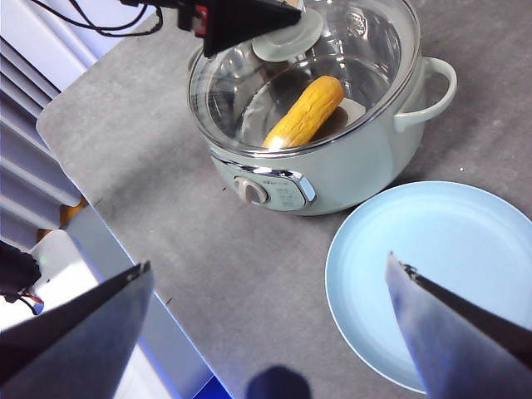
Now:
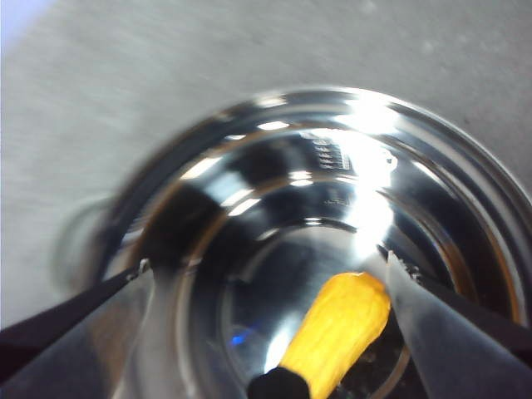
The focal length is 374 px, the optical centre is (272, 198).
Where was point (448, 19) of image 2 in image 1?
out of view
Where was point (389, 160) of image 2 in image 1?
[360, 25]
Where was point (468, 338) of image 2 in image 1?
on the gripper
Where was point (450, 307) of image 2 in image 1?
on the gripper
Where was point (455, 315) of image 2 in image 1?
on the gripper
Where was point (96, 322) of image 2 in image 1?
on the gripper
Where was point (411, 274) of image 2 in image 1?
on the gripper
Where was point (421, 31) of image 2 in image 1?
out of view
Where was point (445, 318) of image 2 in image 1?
on the gripper
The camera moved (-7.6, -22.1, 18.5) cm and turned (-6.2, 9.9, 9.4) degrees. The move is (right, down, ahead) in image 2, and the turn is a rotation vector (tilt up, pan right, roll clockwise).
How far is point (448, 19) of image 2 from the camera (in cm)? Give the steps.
In image 1: out of view, so can't triangulate
Depth by eye ~ 36.9 cm
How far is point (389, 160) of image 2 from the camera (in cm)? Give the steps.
In image 1: (360, 25)
Lens distortion: small
With the camera's turn undone = (360, 25) rotated by (6.2, -9.9, -9.4) degrees = (264, -30)
Parallax in y = -30 - 160 = -190 px
Pixels from centre = -30 - 198 = -228 px
Depth = (focal length * move down - pixels from centre * move ahead) / parallax = (374 * (-22.1) - (-228) * 18.5) / (-190) = (-8265.4 - (-4218)) / (-190) = -4047.4 / (-190) = 21.3 cm
